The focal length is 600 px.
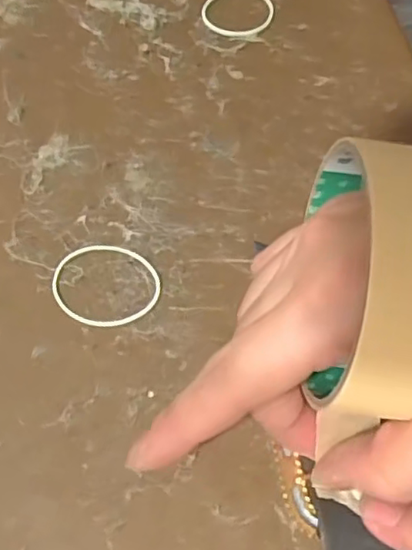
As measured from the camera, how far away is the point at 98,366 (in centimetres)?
23.5

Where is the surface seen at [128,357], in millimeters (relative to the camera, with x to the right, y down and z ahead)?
(-30, 32, 236)

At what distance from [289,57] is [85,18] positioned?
0.117 m

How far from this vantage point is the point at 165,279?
9.89 inches

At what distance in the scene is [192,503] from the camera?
0.212m

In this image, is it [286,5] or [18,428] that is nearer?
[18,428]

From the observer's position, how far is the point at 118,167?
0.913ft

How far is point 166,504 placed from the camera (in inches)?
8.32

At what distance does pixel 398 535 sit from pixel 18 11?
0.315 metres

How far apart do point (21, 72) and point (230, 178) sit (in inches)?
5.12

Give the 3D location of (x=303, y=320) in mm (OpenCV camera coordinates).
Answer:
(26, 12, 161)

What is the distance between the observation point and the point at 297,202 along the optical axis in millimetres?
268

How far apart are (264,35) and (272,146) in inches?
3.12

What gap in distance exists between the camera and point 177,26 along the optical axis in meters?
0.324

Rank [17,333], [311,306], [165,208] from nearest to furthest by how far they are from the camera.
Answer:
1. [311,306]
2. [17,333]
3. [165,208]

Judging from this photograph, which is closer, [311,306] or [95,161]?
[311,306]

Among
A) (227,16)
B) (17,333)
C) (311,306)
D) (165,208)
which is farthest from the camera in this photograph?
(227,16)

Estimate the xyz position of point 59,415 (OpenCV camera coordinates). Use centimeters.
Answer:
(-5.4, 5.1, 22.6)

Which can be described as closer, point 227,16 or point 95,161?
point 95,161

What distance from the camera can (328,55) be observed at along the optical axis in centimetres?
31.0

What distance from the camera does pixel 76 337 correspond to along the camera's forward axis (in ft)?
0.787

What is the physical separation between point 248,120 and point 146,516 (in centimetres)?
18.1

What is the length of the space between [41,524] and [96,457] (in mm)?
27
